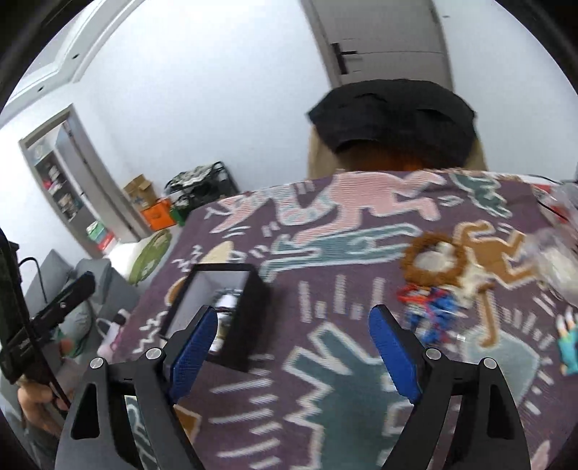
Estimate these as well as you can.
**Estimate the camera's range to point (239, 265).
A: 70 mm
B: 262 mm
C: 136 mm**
B

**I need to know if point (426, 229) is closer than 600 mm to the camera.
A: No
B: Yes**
B

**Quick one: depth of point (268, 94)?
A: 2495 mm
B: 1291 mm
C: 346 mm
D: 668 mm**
B

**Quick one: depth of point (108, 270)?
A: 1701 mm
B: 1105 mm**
B

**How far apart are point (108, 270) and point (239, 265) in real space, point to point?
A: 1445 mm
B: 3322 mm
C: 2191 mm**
A

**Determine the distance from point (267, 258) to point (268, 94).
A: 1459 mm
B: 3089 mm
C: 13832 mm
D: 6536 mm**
A

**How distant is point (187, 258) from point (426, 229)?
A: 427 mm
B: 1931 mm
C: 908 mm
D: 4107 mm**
A

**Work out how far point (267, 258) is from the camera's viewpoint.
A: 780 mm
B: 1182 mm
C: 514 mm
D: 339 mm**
D

